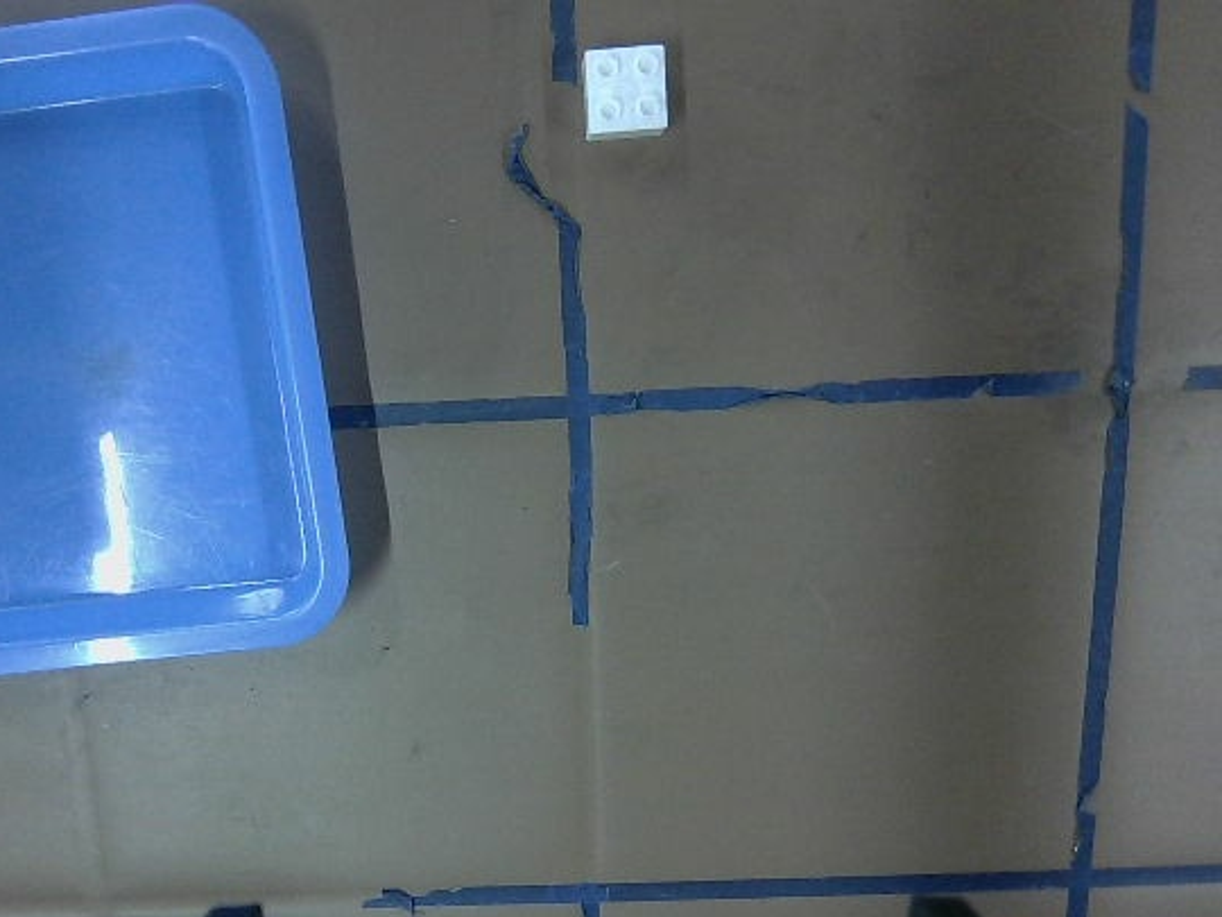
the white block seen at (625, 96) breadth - 3.3 cm
